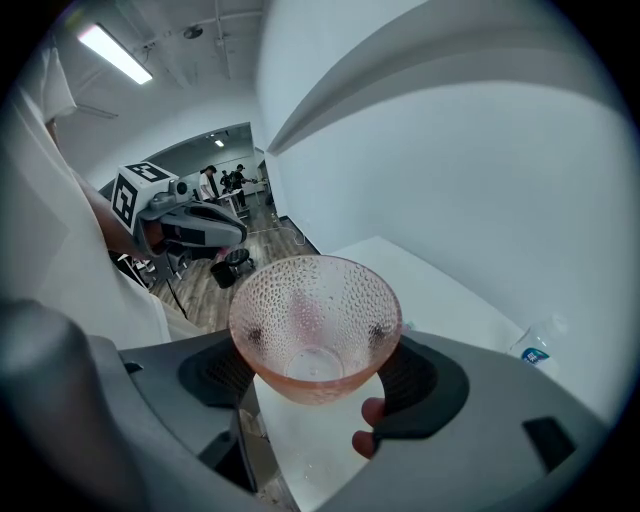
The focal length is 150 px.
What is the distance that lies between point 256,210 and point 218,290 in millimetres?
3456

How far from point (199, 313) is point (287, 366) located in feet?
6.193

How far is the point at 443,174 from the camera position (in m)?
0.351

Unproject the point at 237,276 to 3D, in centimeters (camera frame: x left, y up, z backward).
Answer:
(101.8, -29.4, -185.1)

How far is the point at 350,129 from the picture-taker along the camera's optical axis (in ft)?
2.138

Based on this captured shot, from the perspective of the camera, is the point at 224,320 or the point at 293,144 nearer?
the point at 224,320

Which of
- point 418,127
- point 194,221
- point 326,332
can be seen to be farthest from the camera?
point 418,127

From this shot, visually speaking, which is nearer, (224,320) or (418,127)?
(418,127)

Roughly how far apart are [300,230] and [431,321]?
7.869ft

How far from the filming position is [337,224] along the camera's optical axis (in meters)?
1.169

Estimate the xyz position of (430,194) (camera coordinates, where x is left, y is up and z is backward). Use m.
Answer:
(-0.387, 0.200, -0.419)

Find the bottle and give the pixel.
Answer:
[535, 346]

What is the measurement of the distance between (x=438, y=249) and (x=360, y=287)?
1.793 feet

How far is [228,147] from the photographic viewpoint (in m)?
4.035

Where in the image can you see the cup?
(313,321)

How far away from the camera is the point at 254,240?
268.8 centimetres

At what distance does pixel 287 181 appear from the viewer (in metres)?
2.334

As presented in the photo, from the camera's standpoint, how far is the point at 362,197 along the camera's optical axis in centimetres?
77.9

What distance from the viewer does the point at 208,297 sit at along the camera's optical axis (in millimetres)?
1581
